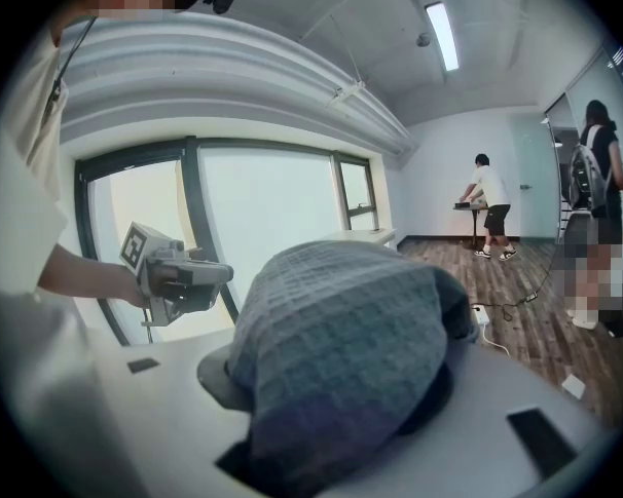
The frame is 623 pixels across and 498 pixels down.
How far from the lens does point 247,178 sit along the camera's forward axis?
4.204 feet

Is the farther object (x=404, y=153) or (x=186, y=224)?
(x=404, y=153)

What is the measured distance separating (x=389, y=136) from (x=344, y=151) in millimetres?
835

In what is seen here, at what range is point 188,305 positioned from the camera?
22.3 centimetres

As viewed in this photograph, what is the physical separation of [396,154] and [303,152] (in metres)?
2.45

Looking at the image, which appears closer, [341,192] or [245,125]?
[245,125]

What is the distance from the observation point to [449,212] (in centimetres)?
244.2

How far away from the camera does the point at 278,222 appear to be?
151.5 centimetres

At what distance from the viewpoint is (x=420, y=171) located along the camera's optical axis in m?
2.64

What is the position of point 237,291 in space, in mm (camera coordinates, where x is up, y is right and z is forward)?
(-376, -653, 1294)

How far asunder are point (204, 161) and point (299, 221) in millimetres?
1076

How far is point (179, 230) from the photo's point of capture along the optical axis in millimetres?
964

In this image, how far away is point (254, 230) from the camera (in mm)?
1370

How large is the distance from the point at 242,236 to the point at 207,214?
34.6 cm

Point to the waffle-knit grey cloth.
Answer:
(345,342)

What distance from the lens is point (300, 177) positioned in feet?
5.42

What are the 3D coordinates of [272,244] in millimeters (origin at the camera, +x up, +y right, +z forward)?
(39, -378, 1499)

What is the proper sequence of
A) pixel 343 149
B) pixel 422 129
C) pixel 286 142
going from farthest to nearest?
pixel 422 129 → pixel 343 149 → pixel 286 142
